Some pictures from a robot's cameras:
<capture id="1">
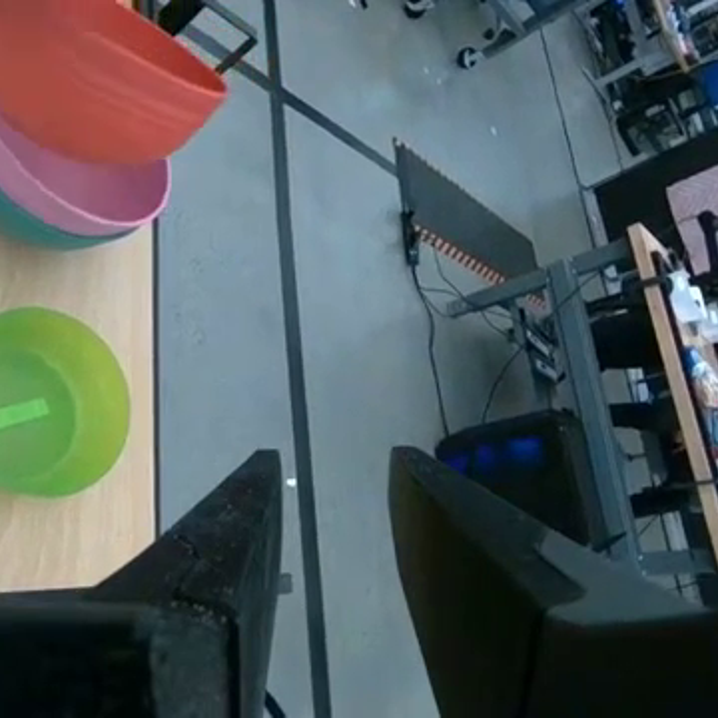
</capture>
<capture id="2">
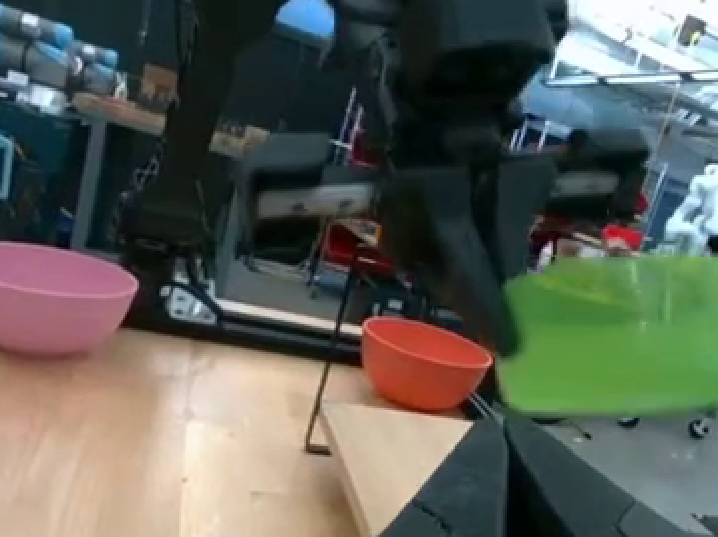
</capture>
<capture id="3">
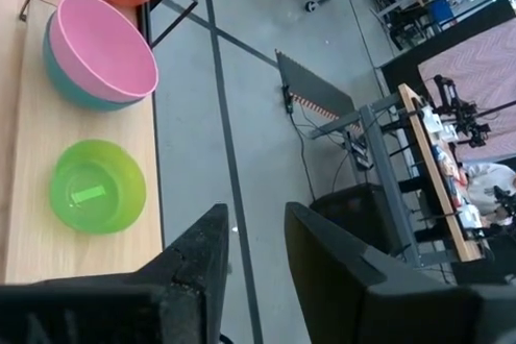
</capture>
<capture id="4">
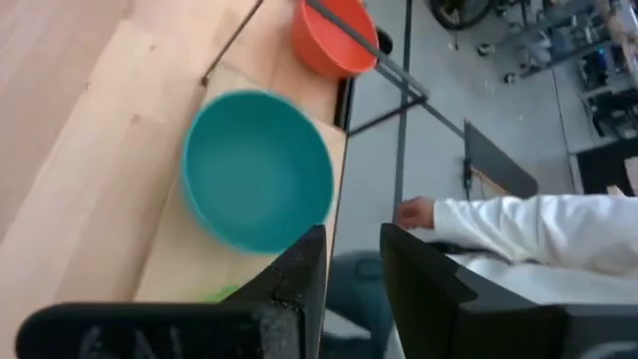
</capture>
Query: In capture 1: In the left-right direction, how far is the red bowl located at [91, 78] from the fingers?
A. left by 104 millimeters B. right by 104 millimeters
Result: A
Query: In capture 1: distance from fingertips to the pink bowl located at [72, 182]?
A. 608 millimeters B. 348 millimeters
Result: B
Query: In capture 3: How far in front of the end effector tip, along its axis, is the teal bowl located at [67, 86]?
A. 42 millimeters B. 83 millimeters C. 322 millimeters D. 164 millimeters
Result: C
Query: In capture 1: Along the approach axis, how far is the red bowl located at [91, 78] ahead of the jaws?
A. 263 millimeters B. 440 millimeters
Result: A
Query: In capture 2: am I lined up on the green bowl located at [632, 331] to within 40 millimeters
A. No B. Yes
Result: A
